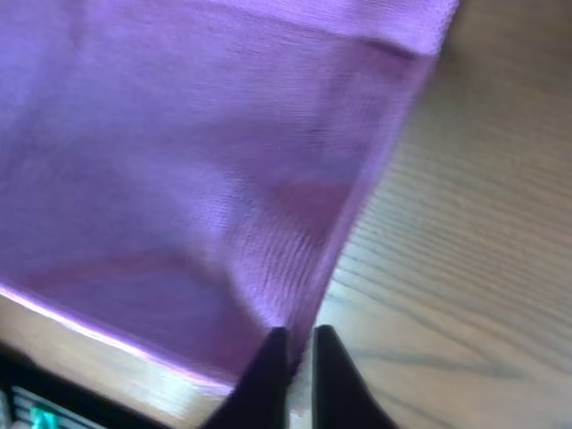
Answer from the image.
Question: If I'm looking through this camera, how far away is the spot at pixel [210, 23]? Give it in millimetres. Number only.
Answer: 169

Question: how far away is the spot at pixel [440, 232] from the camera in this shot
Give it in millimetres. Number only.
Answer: 189

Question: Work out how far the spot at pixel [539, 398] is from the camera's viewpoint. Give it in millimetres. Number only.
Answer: 216

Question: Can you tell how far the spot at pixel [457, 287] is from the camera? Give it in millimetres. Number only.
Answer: 200

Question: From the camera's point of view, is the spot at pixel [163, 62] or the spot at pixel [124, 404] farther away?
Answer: spot at pixel [124, 404]

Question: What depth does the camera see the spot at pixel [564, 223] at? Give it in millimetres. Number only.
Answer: 170

